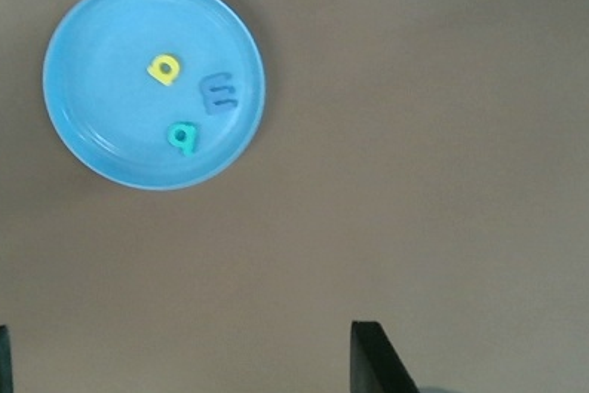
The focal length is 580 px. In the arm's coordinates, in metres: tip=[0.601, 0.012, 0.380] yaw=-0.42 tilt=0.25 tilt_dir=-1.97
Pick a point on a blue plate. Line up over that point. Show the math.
Blue plate: pixel (97, 110)
Spot straight below the gripper: (205, 44)
Offset right in the image ≈ -0.103 m
Offset up in the image ≈ -0.059 m
Image right, in the arm's axes = (cos(yaw), sin(yaw)) = (cos(-0.42), sin(-0.42)) = (0.913, -0.408)
Image up, in the arm's axes = (-sin(yaw), cos(yaw)) = (0.408, 0.913)
Move = offset right × image right + offset up × image up = -0.103 × (0.913, -0.408) + (-0.059) × (0.408, 0.913) = (-0.118, -0.012) m
Goal = tip + move = (0.601, 0.012) + (-0.118, -0.012) = (0.483, 0.000) m
Length of the move = √((-0.118)² + (-0.012)²) = 0.119 m
Lined up already (within 0.02 m)? 0.119 ≥ 0.02, so no
